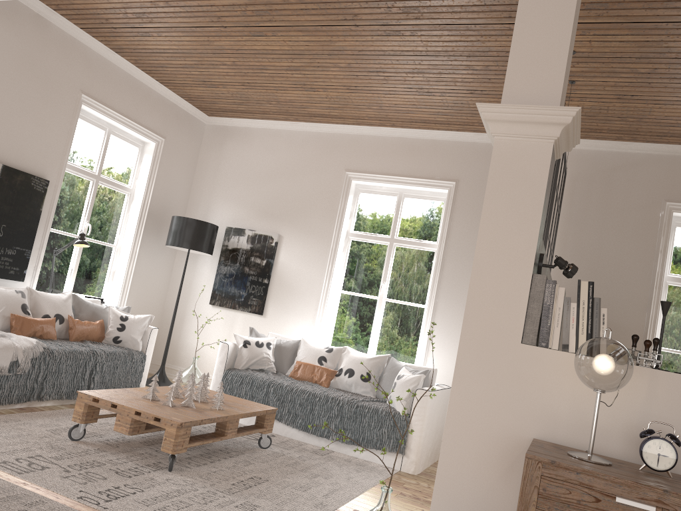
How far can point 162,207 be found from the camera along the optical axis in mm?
6637

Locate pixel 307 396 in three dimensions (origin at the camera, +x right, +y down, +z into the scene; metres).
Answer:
(-0.27, 1.15, 4.82)

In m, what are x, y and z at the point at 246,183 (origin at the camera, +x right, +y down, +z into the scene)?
(-1.08, -0.82, 6.79)

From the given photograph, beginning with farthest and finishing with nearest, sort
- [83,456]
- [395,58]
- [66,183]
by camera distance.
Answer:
1. [66,183]
2. [395,58]
3. [83,456]

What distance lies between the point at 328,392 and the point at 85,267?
2919 mm

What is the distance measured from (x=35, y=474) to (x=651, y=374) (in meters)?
2.80

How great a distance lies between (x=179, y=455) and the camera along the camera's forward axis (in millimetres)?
3711

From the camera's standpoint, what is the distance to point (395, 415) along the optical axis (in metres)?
4.55

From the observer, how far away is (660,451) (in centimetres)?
187

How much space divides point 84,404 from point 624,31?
157 inches

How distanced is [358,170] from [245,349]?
7.49ft

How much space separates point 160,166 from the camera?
651 centimetres

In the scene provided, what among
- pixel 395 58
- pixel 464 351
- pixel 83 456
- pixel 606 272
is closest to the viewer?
pixel 464 351

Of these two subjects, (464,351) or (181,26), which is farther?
(181,26)

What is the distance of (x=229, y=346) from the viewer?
5203 millimetres

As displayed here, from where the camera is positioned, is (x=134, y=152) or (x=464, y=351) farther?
(x=134, y=152)

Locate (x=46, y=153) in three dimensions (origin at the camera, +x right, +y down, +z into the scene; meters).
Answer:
(-2.57, -0.89, 5.16)

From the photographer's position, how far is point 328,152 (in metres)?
6.47

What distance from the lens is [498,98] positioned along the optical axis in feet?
16.2

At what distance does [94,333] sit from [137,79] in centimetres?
266

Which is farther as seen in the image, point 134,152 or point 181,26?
point 134,152

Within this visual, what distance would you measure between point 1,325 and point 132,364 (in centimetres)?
109

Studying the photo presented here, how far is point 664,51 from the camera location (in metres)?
3.74
